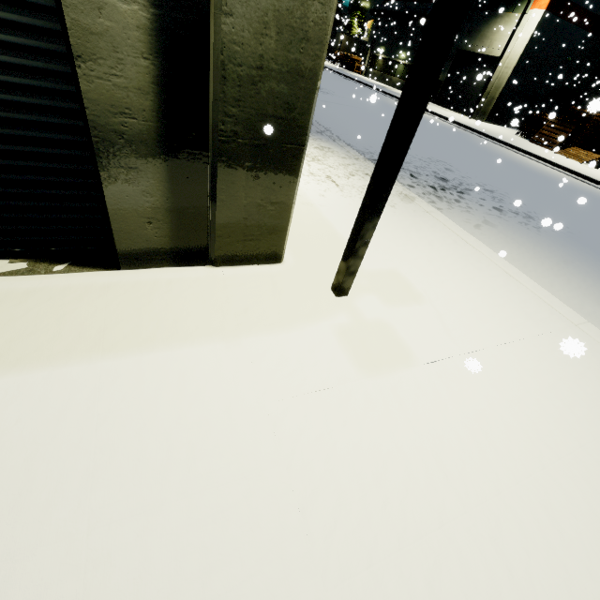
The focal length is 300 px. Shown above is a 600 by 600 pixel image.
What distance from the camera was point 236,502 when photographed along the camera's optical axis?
2020 millimetres

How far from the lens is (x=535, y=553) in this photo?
2168 mm

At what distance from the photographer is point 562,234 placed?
868 cm

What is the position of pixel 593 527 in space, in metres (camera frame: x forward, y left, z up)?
(2.40, -2.35, -1.82)

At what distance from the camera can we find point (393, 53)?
3603cm

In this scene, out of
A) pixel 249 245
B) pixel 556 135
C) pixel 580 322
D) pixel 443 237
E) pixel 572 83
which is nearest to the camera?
pixel 249 245

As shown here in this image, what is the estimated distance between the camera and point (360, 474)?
232cm

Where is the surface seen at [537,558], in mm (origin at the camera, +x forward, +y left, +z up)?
(2150, -1704, -1851)

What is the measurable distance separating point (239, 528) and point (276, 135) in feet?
10.8

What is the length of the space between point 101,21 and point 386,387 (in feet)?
12.6

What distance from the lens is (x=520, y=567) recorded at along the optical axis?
2086 millimetres

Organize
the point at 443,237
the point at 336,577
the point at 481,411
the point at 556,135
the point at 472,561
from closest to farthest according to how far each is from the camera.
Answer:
the point at 336,577 < the point at 472,561 < the point at 481,411 < the point at 443,237 < the point at 556,135

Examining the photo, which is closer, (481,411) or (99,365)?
(99,365)

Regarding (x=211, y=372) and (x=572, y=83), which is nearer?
(x=211, y=372)

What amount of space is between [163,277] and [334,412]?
240cm

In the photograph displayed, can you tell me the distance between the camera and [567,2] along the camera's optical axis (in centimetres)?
2261

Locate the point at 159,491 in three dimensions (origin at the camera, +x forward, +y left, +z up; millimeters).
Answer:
(1970, 920, -1259)

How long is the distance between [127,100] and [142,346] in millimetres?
2137

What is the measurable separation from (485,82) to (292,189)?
1348 inches

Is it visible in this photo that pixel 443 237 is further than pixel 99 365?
Yes

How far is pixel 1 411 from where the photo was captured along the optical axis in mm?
2123

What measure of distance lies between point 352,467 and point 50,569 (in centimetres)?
191

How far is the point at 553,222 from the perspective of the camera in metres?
9.38
